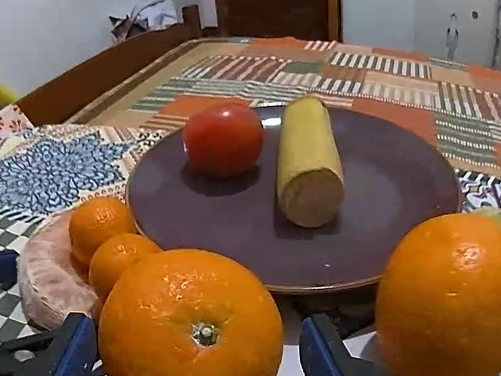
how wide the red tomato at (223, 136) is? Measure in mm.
Roughly 48 millimeters.
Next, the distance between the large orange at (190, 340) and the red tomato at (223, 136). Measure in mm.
It's about 144 millimeters.
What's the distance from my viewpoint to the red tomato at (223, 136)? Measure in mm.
It's 231 millimeters away.
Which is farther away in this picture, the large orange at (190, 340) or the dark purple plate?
The dark purple plate is more distant.
